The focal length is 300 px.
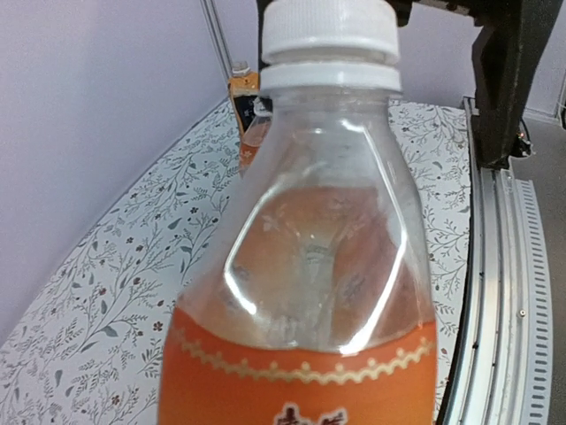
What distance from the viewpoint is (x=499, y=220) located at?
1.304 ft

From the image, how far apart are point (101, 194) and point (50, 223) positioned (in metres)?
0.144

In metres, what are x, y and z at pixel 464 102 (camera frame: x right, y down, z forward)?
(0.488, -0.281, 0.662)

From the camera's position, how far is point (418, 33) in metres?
0.618

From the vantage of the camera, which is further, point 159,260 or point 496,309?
point 159,260

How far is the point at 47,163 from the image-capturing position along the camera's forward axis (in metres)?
0.486

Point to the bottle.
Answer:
(301, 354)

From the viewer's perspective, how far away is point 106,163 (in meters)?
0.621

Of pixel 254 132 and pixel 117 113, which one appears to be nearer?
pixel 254 132

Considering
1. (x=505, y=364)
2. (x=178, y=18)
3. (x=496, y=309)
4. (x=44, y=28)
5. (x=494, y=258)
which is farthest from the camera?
(x=178, y=18)

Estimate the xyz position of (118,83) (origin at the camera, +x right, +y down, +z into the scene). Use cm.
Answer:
(-38.3, -29.5, 60.1)

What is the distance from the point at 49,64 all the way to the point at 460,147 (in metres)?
0.859

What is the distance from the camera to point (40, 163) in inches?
18.55

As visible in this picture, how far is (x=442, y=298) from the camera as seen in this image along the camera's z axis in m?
0.336

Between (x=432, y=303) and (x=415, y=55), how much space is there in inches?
24.96

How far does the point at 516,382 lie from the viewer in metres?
0.231

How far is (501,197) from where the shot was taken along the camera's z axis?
423mm

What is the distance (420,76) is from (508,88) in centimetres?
75.1
